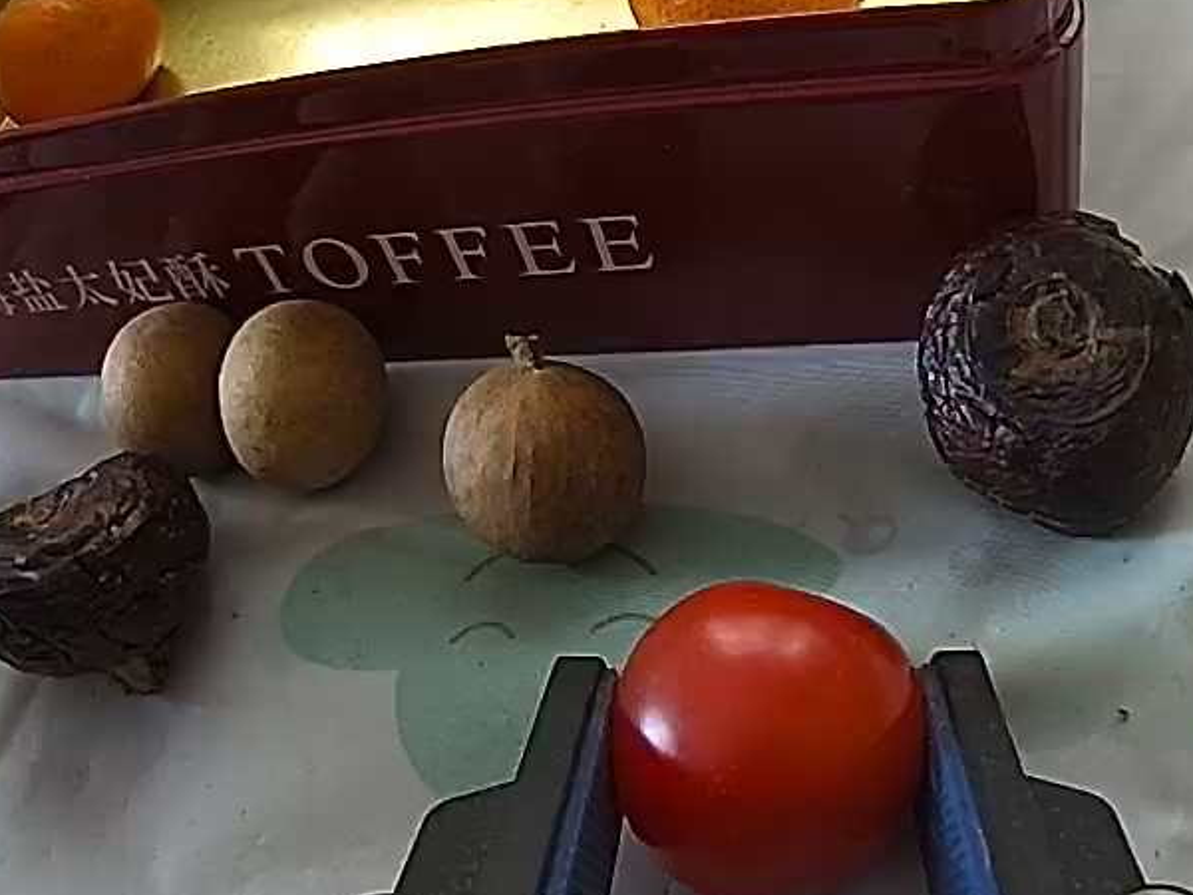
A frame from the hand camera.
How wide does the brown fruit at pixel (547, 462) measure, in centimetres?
Around 2.5 cm across.
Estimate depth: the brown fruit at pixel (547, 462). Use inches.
5.4 in, roughly.
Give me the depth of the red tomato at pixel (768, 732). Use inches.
The depth is 4.1 in.
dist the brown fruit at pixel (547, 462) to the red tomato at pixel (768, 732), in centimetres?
My estimate is 4.6 cm.
